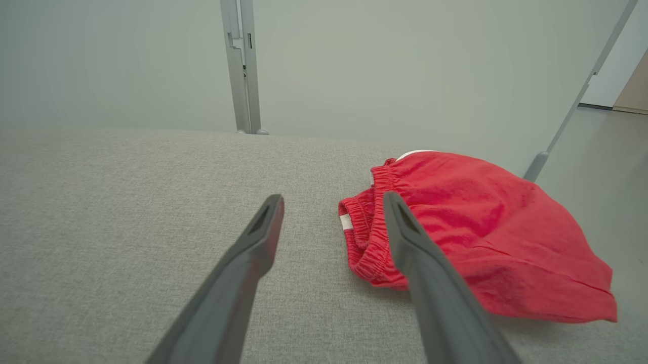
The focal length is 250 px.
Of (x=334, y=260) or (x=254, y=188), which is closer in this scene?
(x=334, y=260)

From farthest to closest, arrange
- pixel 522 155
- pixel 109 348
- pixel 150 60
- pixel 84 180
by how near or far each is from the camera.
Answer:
pixel 522 155
pixel 150 60
pixel 84 180
pixel 109 348

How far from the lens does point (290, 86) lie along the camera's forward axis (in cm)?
70.9

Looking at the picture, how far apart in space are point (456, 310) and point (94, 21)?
0.925m

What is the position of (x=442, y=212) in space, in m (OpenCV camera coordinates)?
(0.104, 0.027, 0.215)

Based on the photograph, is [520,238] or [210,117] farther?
[210,117]

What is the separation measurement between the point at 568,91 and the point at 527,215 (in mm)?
809

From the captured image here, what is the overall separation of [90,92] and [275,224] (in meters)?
0.938

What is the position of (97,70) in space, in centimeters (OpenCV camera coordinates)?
(-62.3, -31.0, 67.1)

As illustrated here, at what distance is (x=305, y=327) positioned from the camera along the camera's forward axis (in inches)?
7.10

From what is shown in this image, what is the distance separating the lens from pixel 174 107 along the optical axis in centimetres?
73.4

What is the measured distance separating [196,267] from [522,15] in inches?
34.52

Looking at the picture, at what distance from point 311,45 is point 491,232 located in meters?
0.625

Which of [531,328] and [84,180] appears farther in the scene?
[84,180]

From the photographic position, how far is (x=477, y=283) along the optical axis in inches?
6.93

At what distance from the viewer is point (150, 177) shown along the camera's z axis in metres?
0.305

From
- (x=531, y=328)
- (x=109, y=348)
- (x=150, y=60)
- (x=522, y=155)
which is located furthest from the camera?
(x=522, y=155)

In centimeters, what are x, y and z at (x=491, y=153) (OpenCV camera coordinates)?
(56.1, -9.2, 81.9)

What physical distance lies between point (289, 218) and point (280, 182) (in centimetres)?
6.7

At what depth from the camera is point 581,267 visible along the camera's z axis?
0.572ft

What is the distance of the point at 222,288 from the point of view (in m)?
0.067

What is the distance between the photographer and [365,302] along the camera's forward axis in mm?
198

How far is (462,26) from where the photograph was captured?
619 mm
